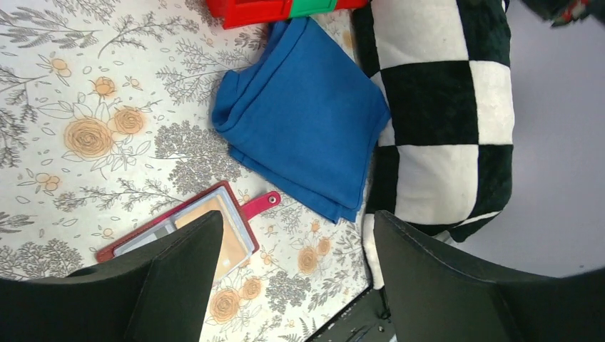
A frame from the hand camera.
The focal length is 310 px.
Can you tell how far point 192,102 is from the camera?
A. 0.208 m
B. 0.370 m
B.
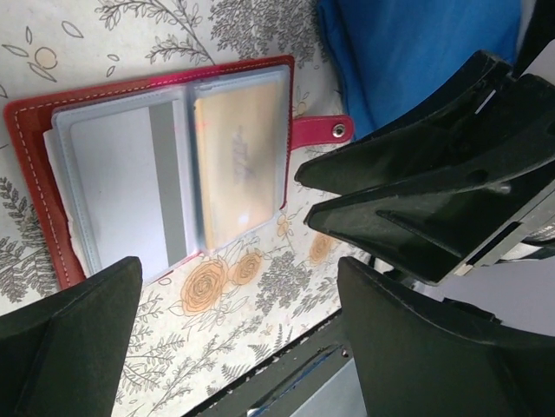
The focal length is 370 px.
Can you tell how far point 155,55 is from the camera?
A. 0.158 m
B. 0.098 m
A.
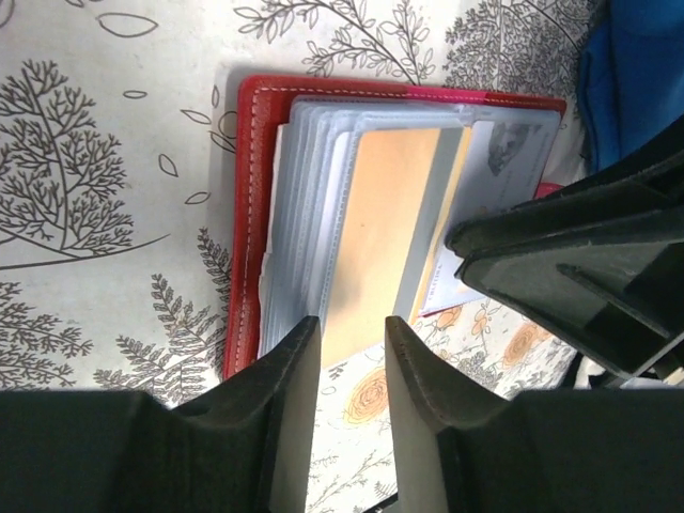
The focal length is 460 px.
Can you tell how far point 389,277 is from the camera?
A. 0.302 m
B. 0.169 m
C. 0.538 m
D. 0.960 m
B.
